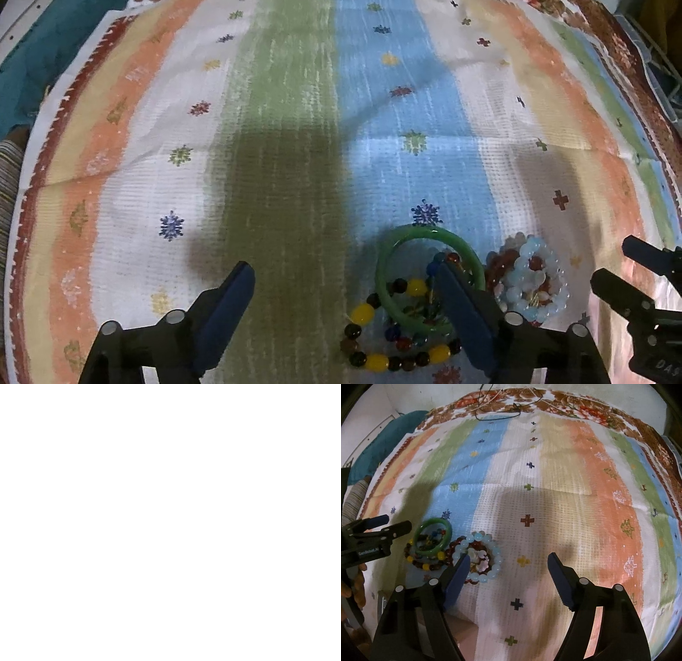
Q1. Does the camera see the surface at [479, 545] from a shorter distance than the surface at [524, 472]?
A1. Yep.

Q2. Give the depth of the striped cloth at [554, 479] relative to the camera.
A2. ~22cm.

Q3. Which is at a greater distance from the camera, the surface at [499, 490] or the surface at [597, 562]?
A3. The surface at [499, 490].

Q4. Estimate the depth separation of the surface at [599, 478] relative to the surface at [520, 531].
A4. ~3cm.

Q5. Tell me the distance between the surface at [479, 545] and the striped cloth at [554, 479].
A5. ~17cm.

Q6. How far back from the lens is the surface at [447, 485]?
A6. ~24cm.

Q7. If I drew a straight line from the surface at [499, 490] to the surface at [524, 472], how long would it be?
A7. ~6cm.

